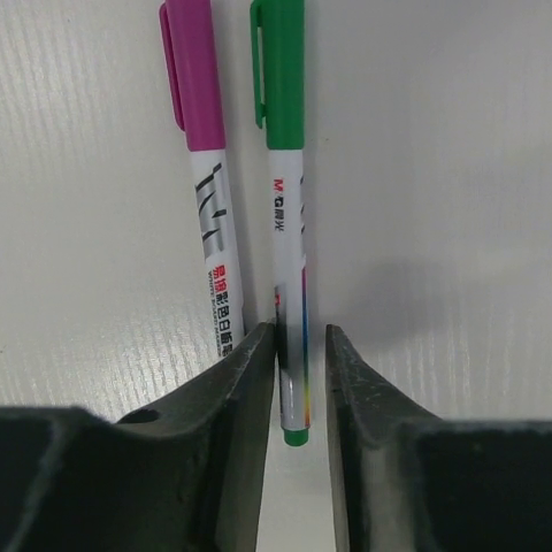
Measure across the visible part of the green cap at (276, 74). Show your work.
Physical size ≈ 1.5 cm
Endpoints: (253, 74), (303, 74)
Size in pixels = 303 - 253 = 50 px
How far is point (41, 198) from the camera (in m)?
0.137
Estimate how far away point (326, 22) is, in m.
0.127
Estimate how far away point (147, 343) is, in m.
0.152
